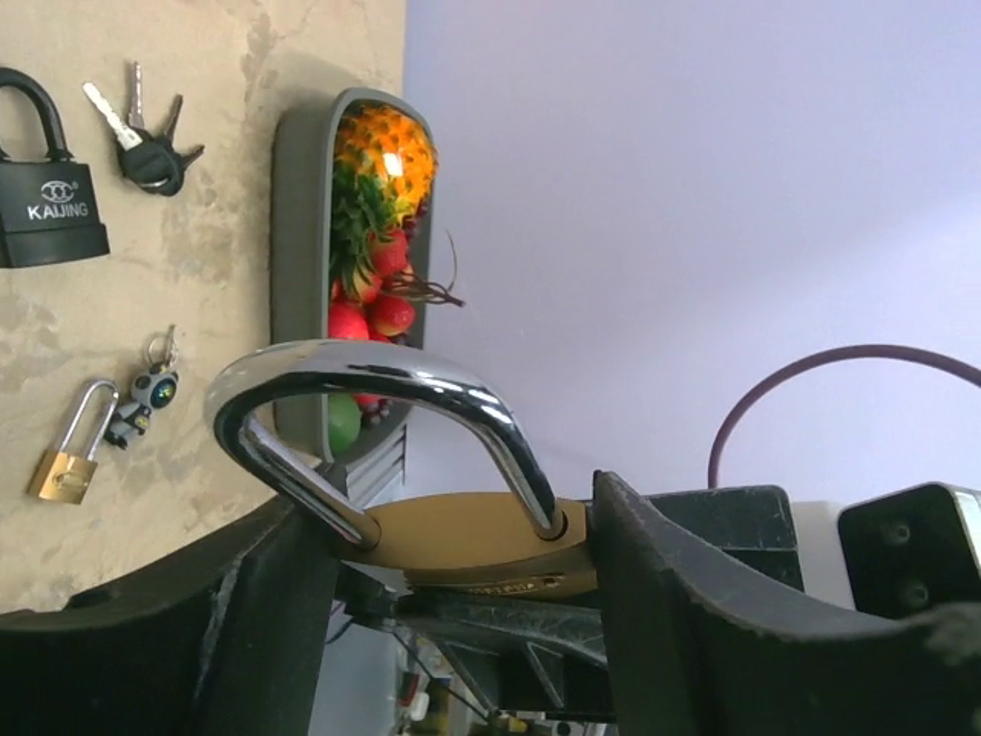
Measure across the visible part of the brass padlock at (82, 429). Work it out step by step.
True span ~ 7.5 cm
Endpoints: (52, 500), (104, 379)
Span in the image = sqrt((104 - 52)**2 + (500 - 379)**2) = 132 px
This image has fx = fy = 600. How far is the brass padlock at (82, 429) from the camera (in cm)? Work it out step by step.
Distance = focal length * true span / span in the image = 600 * 7.5 / 132 = 34.1 cm
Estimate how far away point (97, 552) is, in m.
0.38
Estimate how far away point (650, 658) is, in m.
0.08
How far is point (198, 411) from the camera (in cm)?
44.8
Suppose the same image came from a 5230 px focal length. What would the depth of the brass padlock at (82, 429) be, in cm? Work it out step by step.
Distance = focal length * true span / span in the image = 5230 * 7.5 / 132 = 297.2 cm
